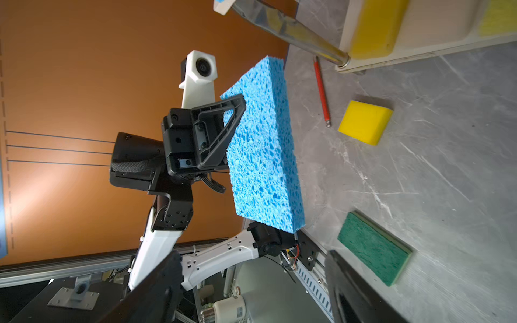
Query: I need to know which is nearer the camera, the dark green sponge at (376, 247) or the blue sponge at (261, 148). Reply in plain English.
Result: I'd say the blue sponge.
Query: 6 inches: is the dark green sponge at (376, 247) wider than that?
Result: no
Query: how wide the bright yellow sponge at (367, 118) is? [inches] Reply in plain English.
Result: I'd put it at 3.4 inches.
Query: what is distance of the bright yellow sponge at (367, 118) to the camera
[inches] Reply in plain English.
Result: Roughly 14.9 inches.
